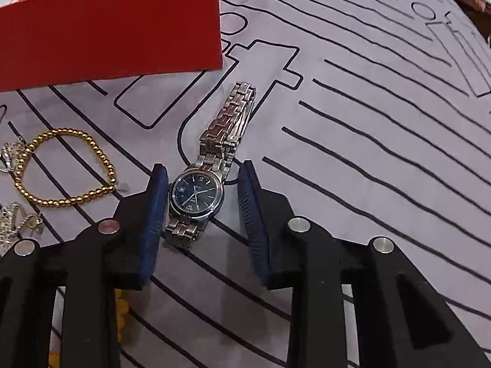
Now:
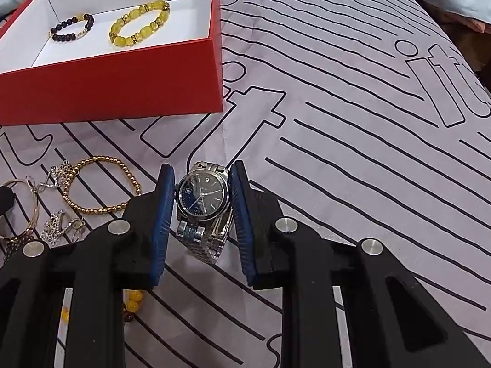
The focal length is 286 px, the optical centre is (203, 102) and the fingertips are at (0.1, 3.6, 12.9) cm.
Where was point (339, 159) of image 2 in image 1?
[372, 129]
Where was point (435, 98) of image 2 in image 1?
[461, 64]
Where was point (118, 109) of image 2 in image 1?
[89, 70]
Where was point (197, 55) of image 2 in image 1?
out of view
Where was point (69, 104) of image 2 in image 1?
[28, 66]
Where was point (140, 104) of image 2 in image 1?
[116, 61]
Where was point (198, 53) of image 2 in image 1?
out of view
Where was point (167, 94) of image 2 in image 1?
[151, 44]
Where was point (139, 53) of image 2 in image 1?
out of view
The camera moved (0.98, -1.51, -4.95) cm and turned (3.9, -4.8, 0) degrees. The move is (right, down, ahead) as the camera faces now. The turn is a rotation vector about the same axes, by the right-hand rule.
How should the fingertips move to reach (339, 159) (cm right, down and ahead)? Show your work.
In image 1: (372, 129)
Lens distortion: too large to triangulate
Estimated depth ≈ 17.2 cm
Right of the camera ≈ 9.0 cm
Down from the camera ≈ 3.8 cm
From the fingertips = (right, down, depth) − fingertips = (9.0, 3.8, 17.2) − (0.1, 3.6, 12.9) = (8.9, 0.2, 4.3) cm
Would the fingertips close on that exact spot? no
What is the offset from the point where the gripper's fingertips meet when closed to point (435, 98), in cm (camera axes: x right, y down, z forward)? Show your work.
In image 1: (461, 64)
Lens distortion: too large to triangulate
Estimated depth ≈ 18.2 cm
Right of the camera ≈ 19.7 cm
Down from the camera ≈ -0.4 cm
From the fingertips = (right, down, depth) − fingertips = (19.7, -0.4, 18.2) − (0.1, 3.6, 12.9) = (19.6, -4.0, 5.3) cm
Would the fingertips close on that exact spot? no
